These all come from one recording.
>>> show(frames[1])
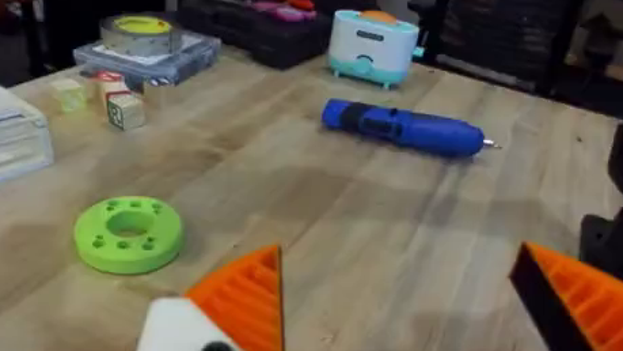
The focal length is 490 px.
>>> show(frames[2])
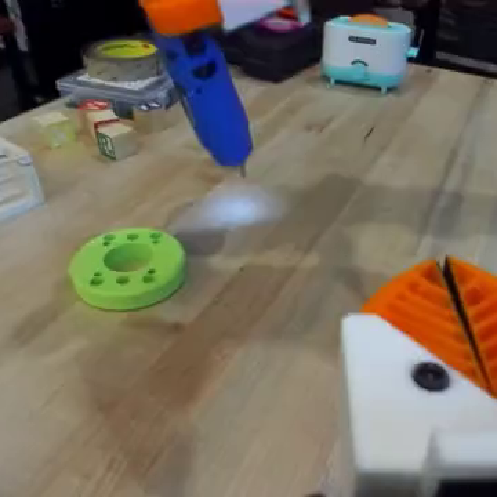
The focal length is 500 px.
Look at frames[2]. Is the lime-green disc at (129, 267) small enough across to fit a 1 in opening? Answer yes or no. No.
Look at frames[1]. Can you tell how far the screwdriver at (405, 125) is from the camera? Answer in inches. Roughly 24.1 in from the viewpoint.
